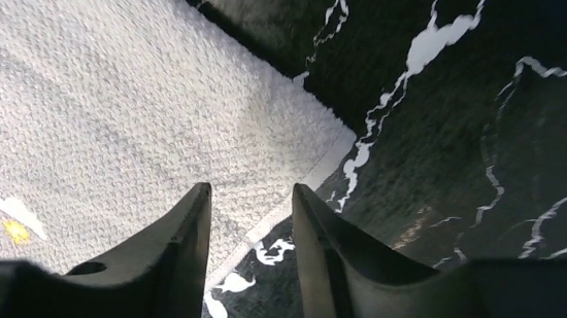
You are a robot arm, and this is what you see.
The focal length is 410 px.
How far forward along the tool axis does the white towel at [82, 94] sit relative to the gripper's fingertips? A rough figure will do.
Answer: 7 centimeters
The white towel sideways from the fingers: how far? A rough figure will do.
Answer: 9 centimeters to the left
